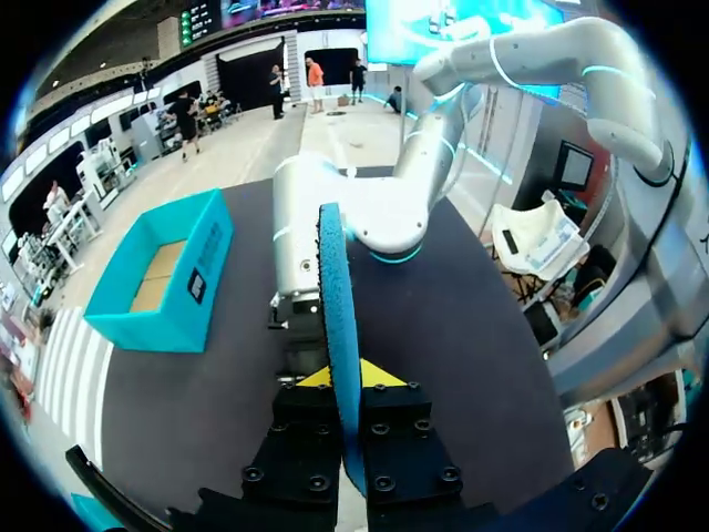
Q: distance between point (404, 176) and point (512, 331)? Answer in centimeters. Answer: Estimated: 35.9 cm.
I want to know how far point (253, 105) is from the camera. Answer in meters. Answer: 5.513 m or so.
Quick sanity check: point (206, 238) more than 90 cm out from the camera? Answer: No.
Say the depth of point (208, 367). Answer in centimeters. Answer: Maybe 34.0 cm.
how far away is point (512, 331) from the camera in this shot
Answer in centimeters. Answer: The depth is 37.7 cm.
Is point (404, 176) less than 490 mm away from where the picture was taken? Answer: Yes.
